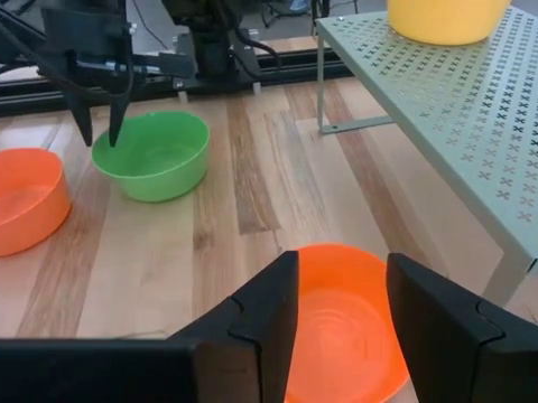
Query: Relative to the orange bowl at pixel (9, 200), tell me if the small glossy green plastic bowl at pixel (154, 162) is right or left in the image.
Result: Right.
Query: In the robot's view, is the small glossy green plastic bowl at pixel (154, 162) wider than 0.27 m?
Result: Nope.
